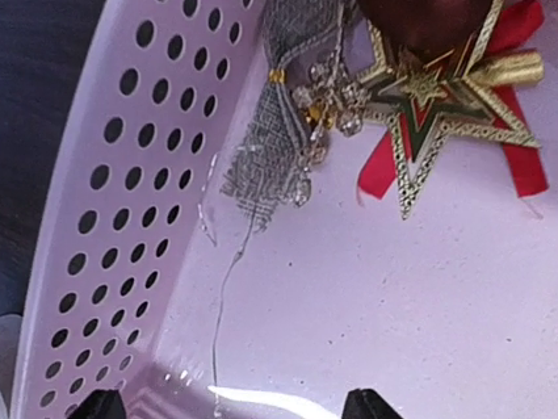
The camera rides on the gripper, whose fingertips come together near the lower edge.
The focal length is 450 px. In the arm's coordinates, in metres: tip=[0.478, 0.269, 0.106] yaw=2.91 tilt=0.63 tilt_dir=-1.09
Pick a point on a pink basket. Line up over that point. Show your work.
Pink basket: pixel (486, 311)
Where the gripper would land: (325, 323)
Offset right in the picture ≈ 0.065 m
Offset up in the picture ≈ 0.005 m
Picture right, in the arm's axes = (cos(yaw), sin(yaw)) = (cos(2.91), sin(2.91)) = (-0.973, 0.230)
Picture up, in the arm's axes = (-sin(yaw), cos(yaw)) = (-0.230, -0.973)
Move = offset right × picture right + offset up × picture up = 0.065 × (-0.973, 0.230) + 0.005 × (-0.230, -0.973) = (-0.064, 0.010) m
New position = tip + move = (0.478, 0.269) + (-0.064, 0.010) = (0.414, 0.279) m
Distance to move = √((-0.064)² + 0.010²) = 0.065 m
Lined up before moving (within 0.02 m)? 0.065 ≥ 0.02, so no
